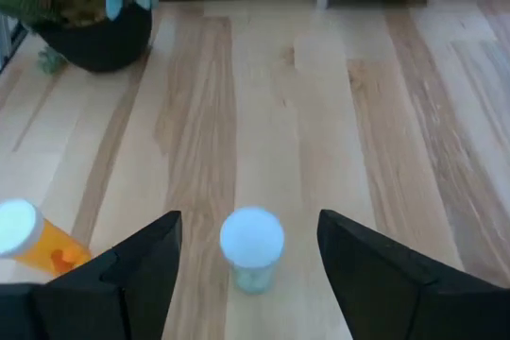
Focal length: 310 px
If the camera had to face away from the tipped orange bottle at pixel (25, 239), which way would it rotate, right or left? Right.
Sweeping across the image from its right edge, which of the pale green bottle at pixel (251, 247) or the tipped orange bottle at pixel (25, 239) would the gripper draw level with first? The pale green bottle.
